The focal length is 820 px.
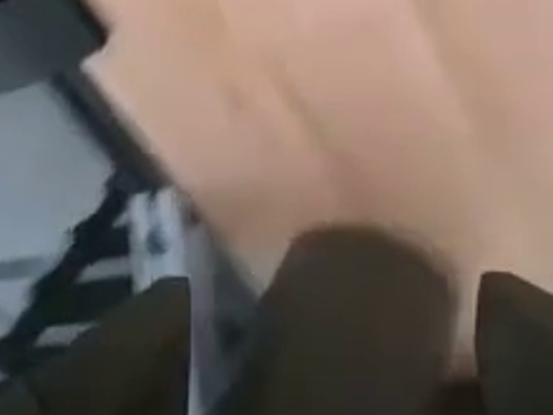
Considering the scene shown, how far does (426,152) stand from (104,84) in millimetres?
98

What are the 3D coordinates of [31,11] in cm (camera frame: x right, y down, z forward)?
(-6.7, -5.4, 22.1)

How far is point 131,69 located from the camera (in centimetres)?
23.6

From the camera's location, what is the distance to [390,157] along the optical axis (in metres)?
0.227

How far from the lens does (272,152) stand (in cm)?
24.2

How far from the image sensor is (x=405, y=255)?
0.826 ft

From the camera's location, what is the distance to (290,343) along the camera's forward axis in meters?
0.226

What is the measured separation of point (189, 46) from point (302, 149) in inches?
1.73

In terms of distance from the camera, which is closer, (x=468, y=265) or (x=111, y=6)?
(x=111, y=6)

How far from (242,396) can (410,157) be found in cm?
7.8

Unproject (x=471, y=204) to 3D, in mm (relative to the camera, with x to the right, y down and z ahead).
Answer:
(55, -1, 230)

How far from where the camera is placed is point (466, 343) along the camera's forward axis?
0.274 m

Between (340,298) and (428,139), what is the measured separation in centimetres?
5.3

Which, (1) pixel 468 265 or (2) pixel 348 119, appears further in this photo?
(1) pixel 468 265

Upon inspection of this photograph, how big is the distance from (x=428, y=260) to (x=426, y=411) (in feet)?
0.152

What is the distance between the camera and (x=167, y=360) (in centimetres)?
8.7

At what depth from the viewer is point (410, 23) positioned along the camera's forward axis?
19.3cm

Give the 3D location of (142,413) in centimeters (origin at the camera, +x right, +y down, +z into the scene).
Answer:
(-1.3, 1.9, 7.8)

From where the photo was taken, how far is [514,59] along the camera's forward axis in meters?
0.191

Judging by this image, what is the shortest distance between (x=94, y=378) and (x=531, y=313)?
4.9 cm
